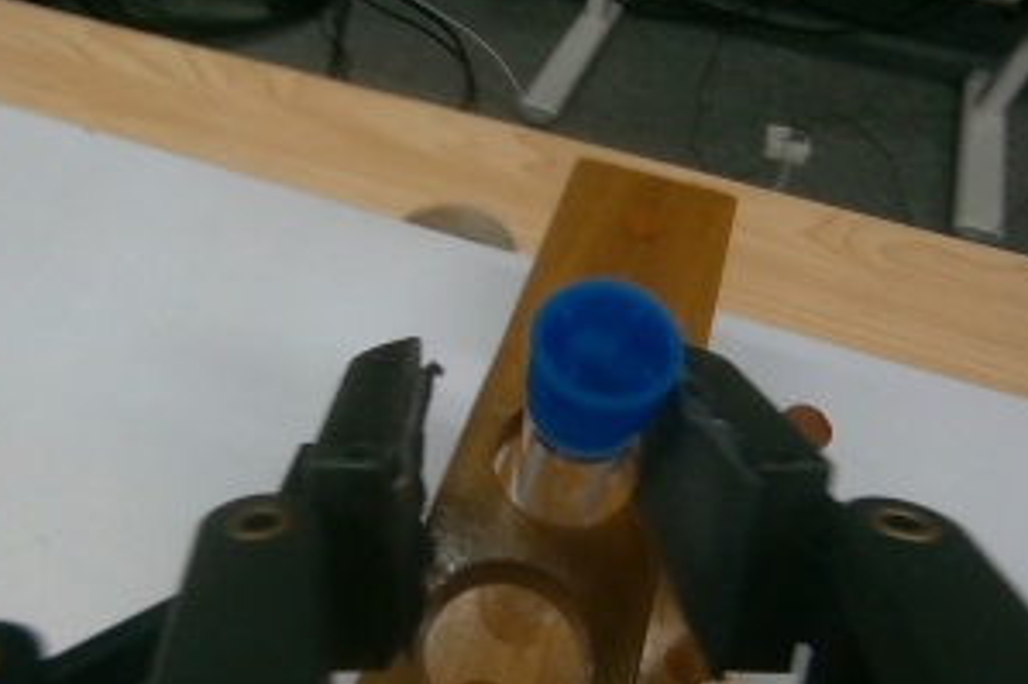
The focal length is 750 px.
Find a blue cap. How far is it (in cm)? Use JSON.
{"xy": [603, 366], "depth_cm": 7.3}
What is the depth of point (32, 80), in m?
0.357
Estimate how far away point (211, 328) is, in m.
0.242
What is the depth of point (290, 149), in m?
0.330
